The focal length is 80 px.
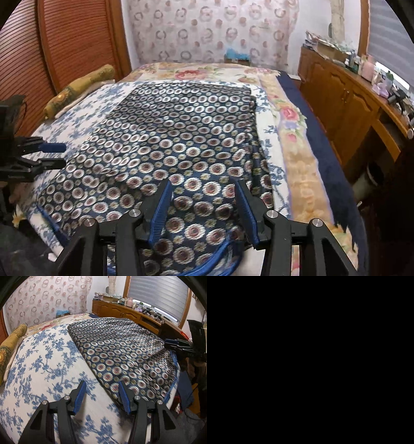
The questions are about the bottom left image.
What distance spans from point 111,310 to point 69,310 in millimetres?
1039

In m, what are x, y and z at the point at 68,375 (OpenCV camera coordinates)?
(-0.069, 0.027, 0.146)

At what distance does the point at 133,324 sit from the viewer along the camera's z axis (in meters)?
0.302

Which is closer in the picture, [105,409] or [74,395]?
[74,395]

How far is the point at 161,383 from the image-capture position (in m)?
0.131

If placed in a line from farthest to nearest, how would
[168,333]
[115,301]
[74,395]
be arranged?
[115,301], [168,333], [74,395]

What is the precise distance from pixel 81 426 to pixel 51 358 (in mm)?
165

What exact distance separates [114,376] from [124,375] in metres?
0.018

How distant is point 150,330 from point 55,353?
129.9cm

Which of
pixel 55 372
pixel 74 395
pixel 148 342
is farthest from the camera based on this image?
pixel 148 342

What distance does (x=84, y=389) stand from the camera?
0.109 meters

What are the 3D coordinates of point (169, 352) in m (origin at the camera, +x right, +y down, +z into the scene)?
(0.238, -0.035, 0.207)

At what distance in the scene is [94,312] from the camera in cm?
194.7

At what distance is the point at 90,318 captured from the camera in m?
1.164

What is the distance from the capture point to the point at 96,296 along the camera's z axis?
1604 mm

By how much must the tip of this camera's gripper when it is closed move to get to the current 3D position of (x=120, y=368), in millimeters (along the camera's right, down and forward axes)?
(35, -21, 25)

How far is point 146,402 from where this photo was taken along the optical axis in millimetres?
65

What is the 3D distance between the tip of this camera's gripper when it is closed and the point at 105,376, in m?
0.017

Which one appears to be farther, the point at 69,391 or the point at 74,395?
the point at 69,391

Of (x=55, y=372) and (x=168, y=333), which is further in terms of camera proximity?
(x=168, y=333)

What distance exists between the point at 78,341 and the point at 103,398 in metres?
0.153

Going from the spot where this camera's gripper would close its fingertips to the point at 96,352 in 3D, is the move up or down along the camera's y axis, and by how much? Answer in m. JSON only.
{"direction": "up", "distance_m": 0.056}

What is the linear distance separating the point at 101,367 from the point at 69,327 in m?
0.201

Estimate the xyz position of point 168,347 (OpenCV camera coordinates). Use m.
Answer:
(0.217, -0.046, 0.196)

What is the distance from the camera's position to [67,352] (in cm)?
18.7

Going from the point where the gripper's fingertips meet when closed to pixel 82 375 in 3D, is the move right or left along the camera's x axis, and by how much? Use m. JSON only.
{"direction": "left", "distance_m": 0.040}

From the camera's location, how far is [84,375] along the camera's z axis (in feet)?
0.500
